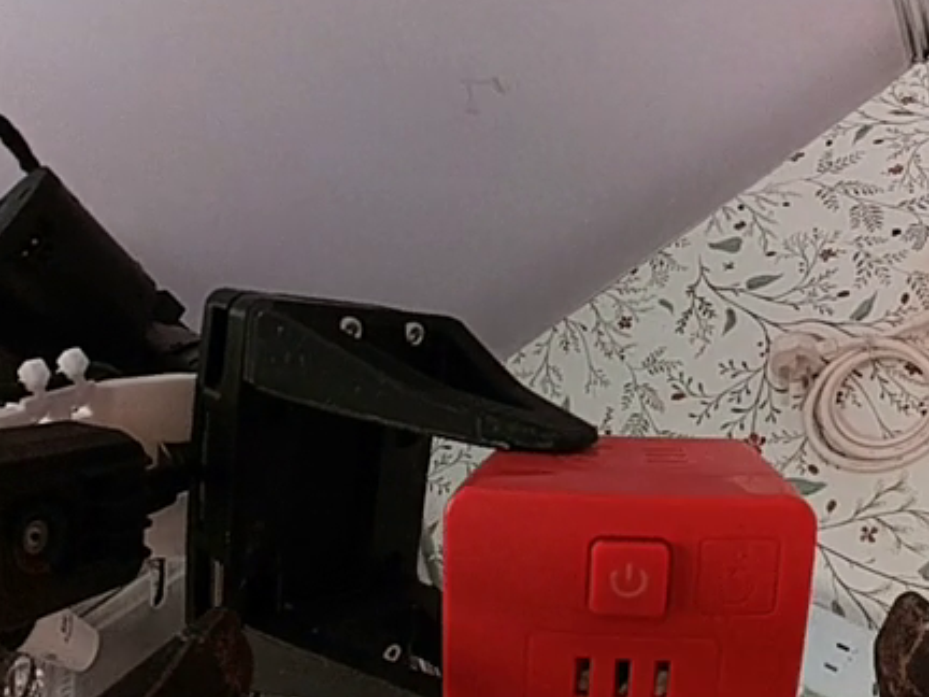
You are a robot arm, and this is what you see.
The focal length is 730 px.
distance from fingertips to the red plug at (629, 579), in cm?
1.6 cm

